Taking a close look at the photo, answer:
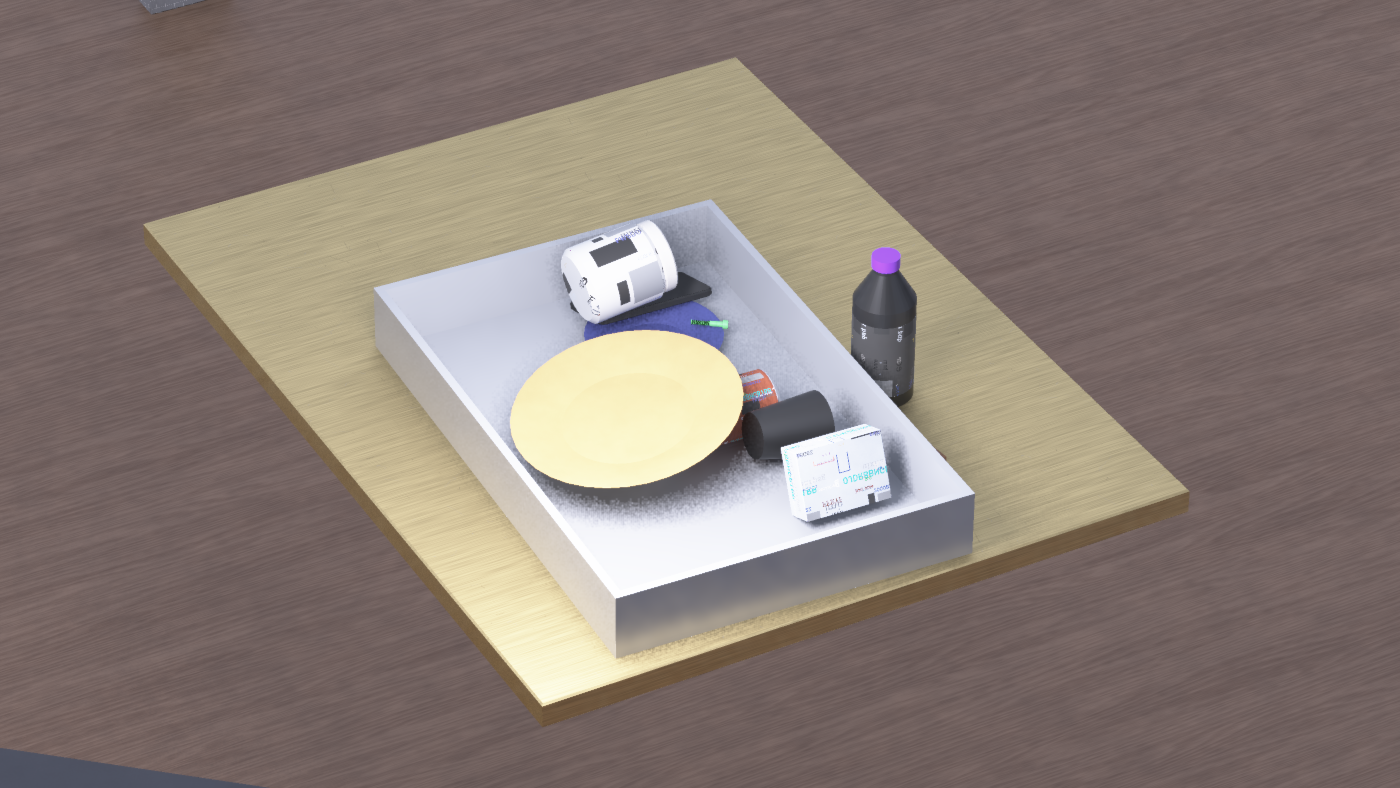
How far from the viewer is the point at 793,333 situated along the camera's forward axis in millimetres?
5486

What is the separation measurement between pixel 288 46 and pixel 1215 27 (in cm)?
137.7

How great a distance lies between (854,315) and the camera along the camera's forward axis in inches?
212.30

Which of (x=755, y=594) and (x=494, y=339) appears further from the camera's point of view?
(x=494, y=339)

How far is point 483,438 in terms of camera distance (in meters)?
5.280

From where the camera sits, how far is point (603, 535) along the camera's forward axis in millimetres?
5246

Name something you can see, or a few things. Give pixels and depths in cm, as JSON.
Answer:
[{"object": "plate", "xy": [626, 408], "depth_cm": 532.0}, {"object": "jar", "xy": [619, 271], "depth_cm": 543.4}]

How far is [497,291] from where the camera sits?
5.547 meters

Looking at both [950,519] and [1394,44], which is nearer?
[950,519]

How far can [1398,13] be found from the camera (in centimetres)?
771.8

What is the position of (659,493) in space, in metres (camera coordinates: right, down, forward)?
(-0.042, 0.102, 5.305)

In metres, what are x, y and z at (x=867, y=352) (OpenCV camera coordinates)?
(0.175, -0.043, 5.398)

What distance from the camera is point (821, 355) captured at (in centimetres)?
543.2

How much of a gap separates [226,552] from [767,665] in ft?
2.385

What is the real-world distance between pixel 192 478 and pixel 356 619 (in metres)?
0.377

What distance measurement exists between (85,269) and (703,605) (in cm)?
223.8

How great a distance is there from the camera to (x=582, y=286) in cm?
544.1

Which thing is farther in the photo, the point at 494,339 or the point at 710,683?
the point at 710,683
